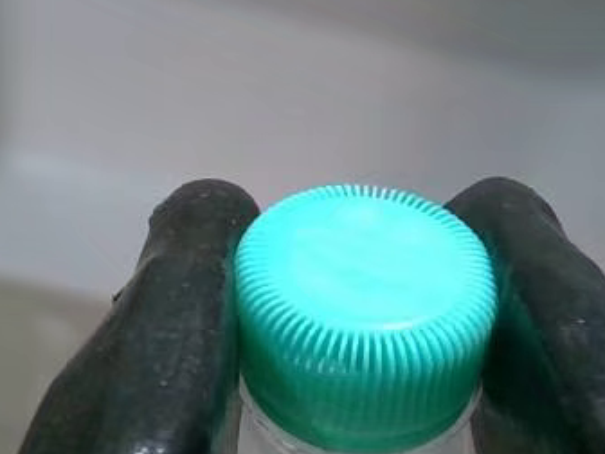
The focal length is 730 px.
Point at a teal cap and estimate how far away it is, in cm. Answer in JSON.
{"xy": [366, 290], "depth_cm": 7.5}
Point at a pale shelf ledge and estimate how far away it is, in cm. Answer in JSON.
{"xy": [38, 222], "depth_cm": 32.2}
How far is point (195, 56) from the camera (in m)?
0.300
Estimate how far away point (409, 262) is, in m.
0.079
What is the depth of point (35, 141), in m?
0.333
